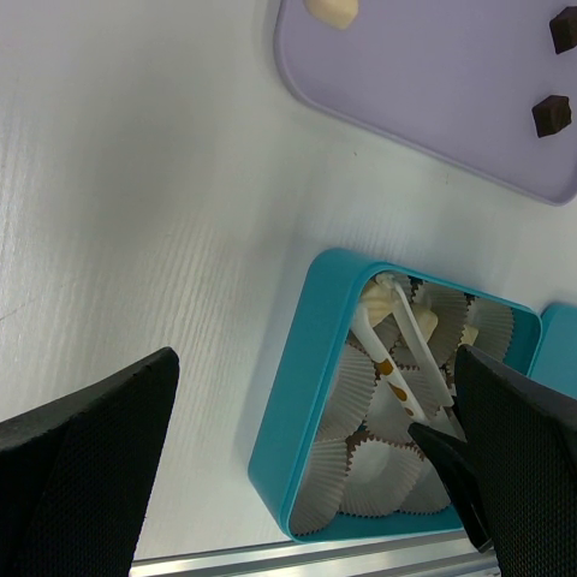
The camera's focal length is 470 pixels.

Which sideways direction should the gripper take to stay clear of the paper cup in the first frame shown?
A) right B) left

B)

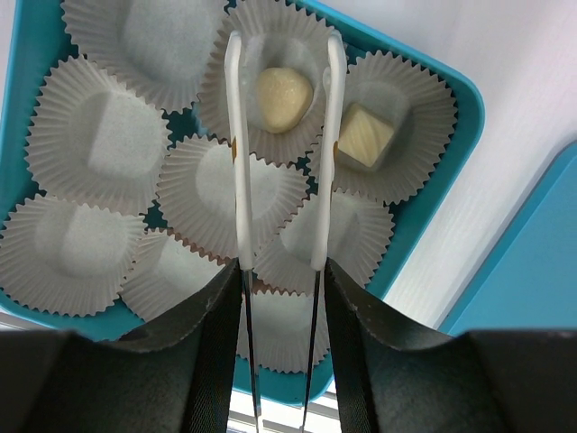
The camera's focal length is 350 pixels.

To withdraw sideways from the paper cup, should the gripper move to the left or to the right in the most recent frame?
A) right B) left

A)

